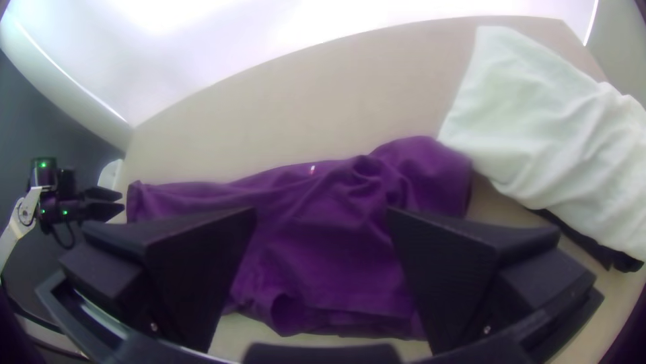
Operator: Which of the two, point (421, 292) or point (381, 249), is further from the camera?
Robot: point (381, 249)
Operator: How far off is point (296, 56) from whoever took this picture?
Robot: 38cm
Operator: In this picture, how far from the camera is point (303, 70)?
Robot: 35cm
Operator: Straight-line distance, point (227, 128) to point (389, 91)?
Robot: 26cm
